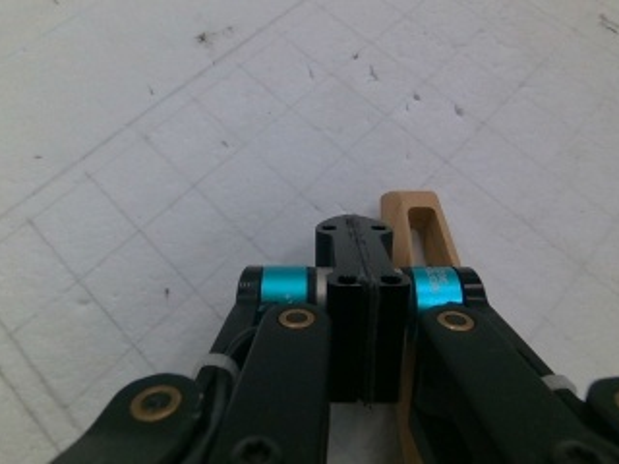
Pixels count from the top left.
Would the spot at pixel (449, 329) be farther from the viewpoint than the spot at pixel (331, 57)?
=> no
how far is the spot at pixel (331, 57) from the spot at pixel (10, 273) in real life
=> 11.6 cm
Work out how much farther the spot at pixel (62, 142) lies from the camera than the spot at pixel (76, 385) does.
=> 2.6 cm
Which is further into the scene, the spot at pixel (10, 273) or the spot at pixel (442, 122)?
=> the spot at pixel (442, 122)
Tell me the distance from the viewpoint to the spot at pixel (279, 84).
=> 13.7 cm
